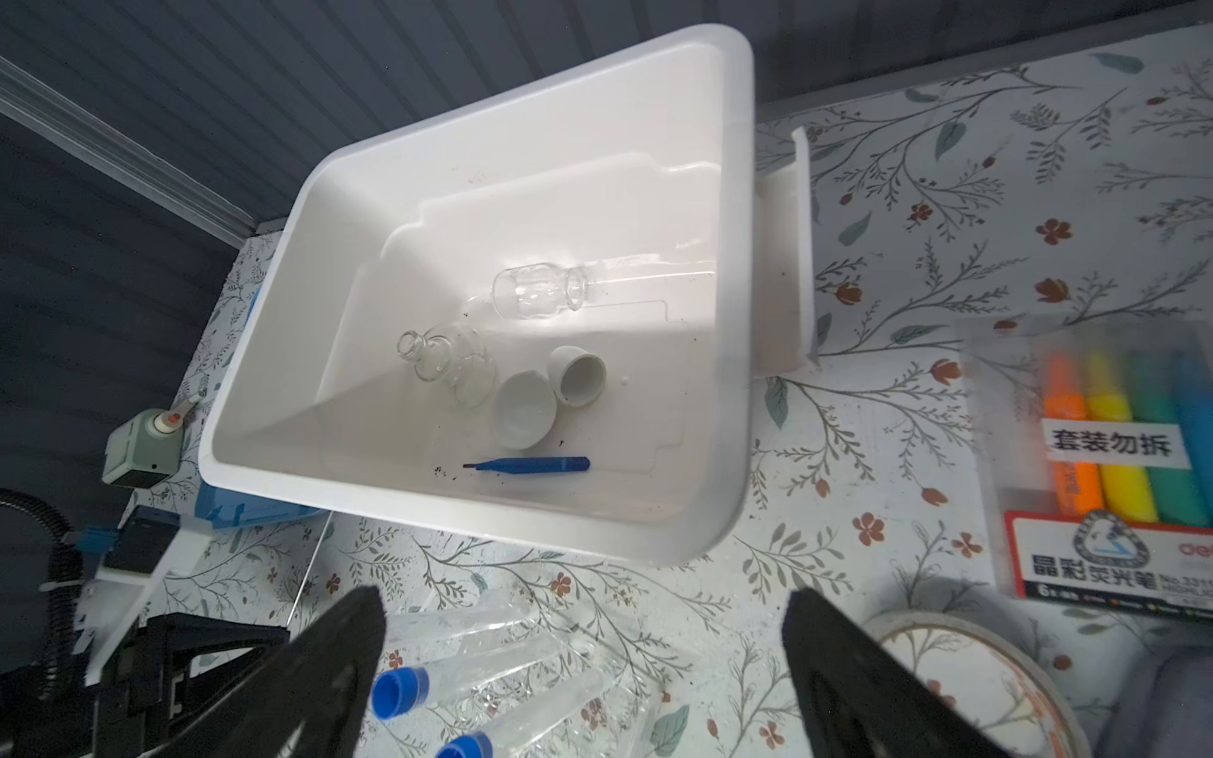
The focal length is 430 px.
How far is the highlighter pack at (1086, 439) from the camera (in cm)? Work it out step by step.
True size ≈ 14.4 cm
Edges: (1086, 322), (1086, 605)
Size in the image = 605 - 322 = 283 px
Distance = focal length × true size / size in the image = 430 × 14.4 / 283 = 21.9 cm
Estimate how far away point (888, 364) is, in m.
0.28
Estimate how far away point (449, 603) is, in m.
0.35
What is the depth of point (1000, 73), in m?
0.31
